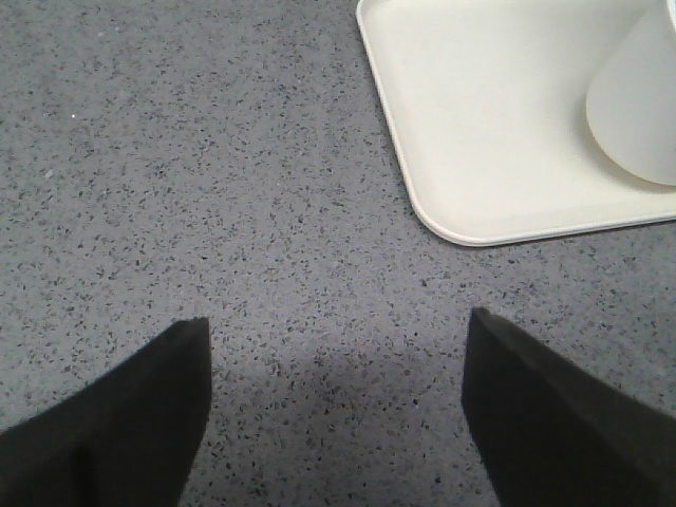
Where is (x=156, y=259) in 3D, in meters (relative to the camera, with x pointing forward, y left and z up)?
(0.271, 0.095, -0.015)

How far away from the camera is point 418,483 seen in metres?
0.222

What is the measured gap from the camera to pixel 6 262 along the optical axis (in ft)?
0.876

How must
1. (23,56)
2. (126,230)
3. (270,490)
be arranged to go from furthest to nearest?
(23,56)
(126,230)
(270,490)

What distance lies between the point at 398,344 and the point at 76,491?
0.200m

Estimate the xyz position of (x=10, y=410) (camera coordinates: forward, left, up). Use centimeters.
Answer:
(23.1, 14.6, -8.0)

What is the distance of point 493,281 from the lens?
0.273 meters

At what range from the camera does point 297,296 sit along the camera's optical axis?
26.4cm

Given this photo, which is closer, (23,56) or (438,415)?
(438,415)

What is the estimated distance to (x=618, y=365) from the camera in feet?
0.828

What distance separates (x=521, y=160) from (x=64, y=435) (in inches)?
11.58

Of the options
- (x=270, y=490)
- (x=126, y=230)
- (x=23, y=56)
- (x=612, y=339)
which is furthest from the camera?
(x=23, y=56)

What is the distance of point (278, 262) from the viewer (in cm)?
27.3

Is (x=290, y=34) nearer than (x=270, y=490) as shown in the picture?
No

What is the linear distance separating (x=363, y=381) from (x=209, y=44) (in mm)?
249

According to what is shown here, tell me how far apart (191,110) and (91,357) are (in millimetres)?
159

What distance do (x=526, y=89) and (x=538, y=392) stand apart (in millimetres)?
299

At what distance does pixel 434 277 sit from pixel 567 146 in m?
0.127

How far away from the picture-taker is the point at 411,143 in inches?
12.44

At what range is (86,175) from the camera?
0.296 meters

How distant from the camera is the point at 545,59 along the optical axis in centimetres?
35.9

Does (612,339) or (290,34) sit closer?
(612,339)

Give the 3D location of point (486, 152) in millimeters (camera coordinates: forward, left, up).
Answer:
(315, -90, 47)
